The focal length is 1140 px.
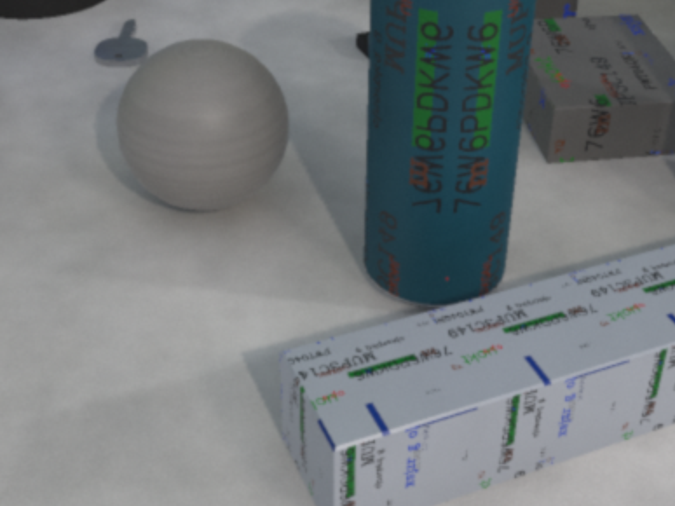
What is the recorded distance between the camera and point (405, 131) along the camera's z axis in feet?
1.204

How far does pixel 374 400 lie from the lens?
0.321m

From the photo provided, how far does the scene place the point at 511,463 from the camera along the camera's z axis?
0.341m

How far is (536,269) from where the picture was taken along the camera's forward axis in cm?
43.0
